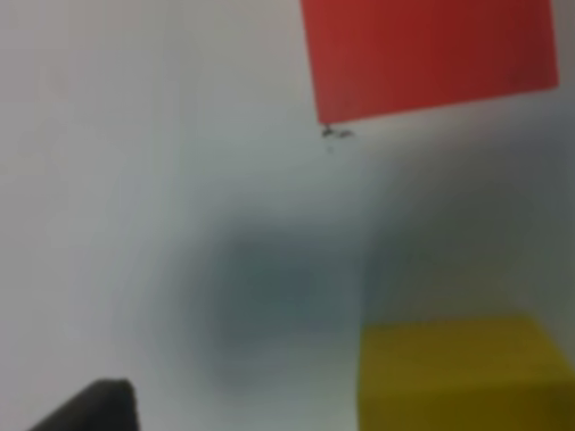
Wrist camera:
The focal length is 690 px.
Operator: If the picture loses rows of pixels from its bottom, does the red block at (409, 33) outlast the yellow block at (469, 403)?
Robot: yes
Operator: If each object's y is its pixel distance from the top edge of the image, which is nearer zero, the red block at (409, 33) or the yellow block at (469, 403)?
Robot: the red block
